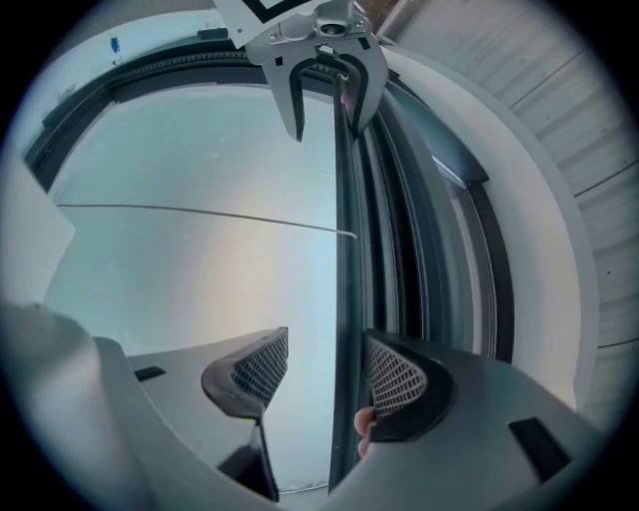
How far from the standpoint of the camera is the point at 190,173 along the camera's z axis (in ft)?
0.537
